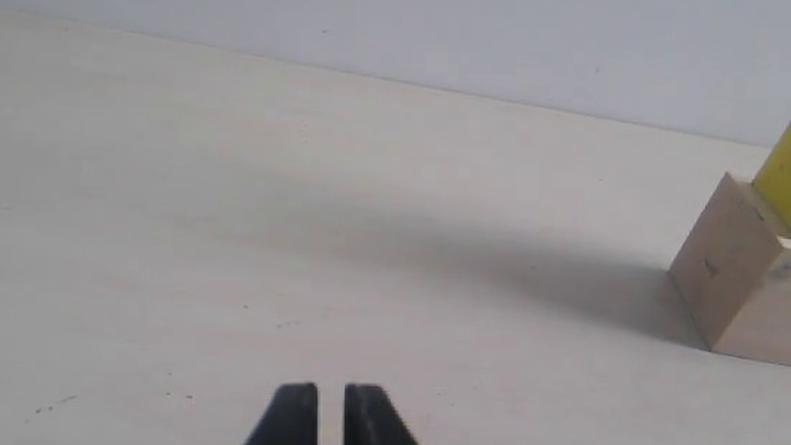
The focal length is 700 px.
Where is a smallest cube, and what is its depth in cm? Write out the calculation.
Location: (731, 265)
Endpoints: (730, 176), (730, 354)
Size in pixels = 354 - 176 = 178 px
True size ≈ 10.5 cm
Depth = focal length * true size / size in pixels = 700 * 10.5 / 178 = 41.3 cm
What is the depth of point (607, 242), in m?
0.496
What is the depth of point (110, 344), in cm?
34.6
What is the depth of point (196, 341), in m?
0.356
